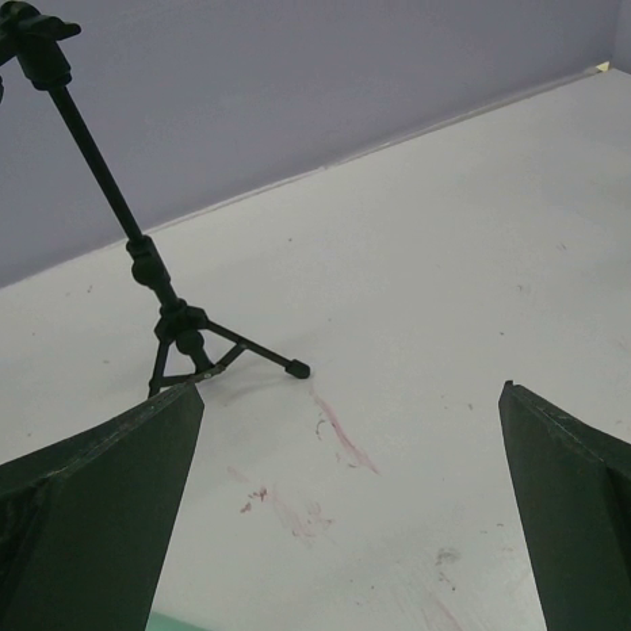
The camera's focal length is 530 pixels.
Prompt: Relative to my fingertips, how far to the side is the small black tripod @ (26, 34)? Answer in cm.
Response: left: 17cm

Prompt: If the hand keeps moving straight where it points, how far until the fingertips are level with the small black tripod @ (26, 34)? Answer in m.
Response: 0.20m

